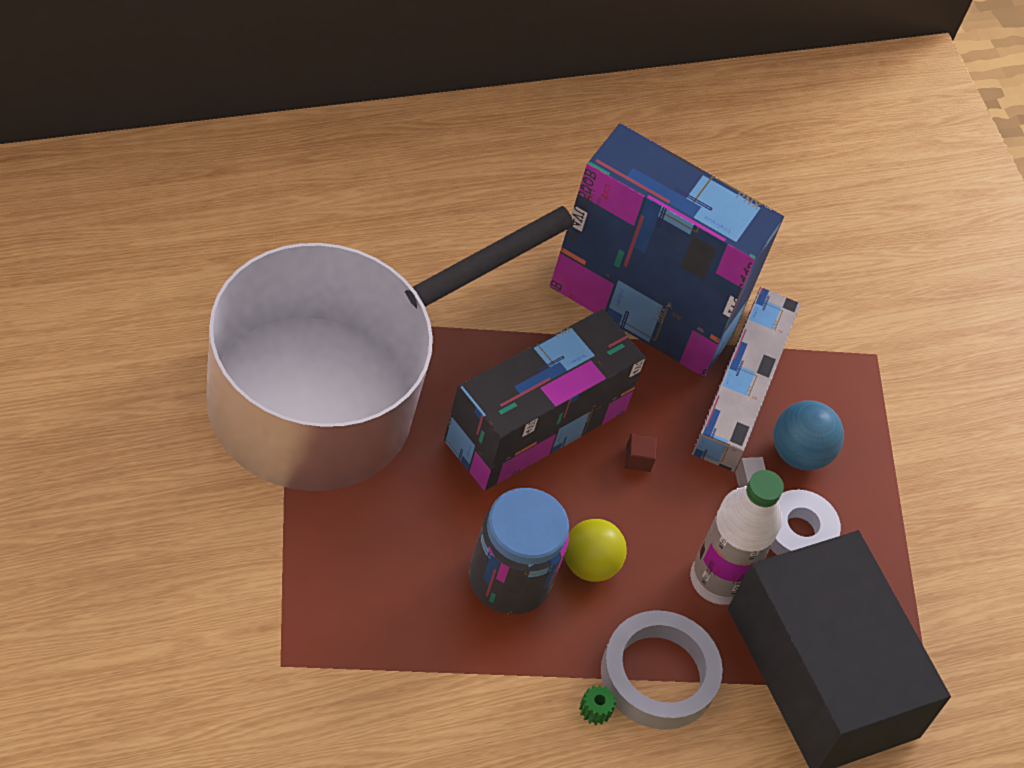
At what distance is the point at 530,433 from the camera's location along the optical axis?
202.5 cm

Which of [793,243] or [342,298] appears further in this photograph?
[793,243]

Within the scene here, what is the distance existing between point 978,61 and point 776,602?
5.393 ft

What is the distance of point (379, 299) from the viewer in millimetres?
2083

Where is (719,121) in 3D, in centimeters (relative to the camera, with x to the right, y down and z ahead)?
(22.1, -27.9, 236.9)

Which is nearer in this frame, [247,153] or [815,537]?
[815,537]

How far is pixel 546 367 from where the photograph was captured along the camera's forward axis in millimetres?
2037

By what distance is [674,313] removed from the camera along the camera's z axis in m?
2.13

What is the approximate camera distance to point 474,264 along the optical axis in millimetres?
2049

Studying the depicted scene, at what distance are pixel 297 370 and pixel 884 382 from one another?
22.99 inches

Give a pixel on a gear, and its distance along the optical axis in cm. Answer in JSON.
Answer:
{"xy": [597, 704], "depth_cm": 196.0}

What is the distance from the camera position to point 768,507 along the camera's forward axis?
1926 millimetres

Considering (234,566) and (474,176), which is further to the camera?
(474,176)

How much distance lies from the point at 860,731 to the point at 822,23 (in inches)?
33.92

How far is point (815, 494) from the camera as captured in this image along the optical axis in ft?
6.89

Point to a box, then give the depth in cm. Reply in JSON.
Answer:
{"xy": [837, 651], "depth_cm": 193.0}

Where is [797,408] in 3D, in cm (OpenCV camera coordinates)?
(27.0, 2.3, 210.2)

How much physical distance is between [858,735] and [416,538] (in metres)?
0.43

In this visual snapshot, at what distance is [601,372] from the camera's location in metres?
2.04
